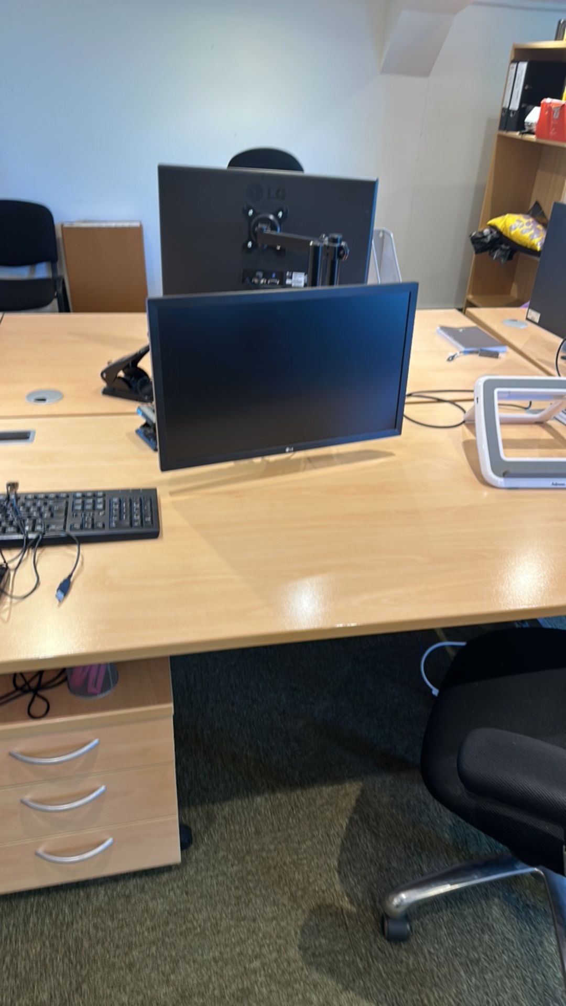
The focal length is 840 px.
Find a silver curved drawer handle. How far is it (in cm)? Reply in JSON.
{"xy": [56, 756], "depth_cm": 145.4}
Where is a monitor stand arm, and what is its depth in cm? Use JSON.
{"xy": [315, 251], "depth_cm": 177.0}
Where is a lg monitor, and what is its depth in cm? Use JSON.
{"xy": [278, 369], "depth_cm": 162.0}
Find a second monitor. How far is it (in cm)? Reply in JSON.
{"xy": [239, 217], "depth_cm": 185.2}
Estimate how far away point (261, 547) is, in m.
1.509
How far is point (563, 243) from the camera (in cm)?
214.0
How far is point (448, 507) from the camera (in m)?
1.650
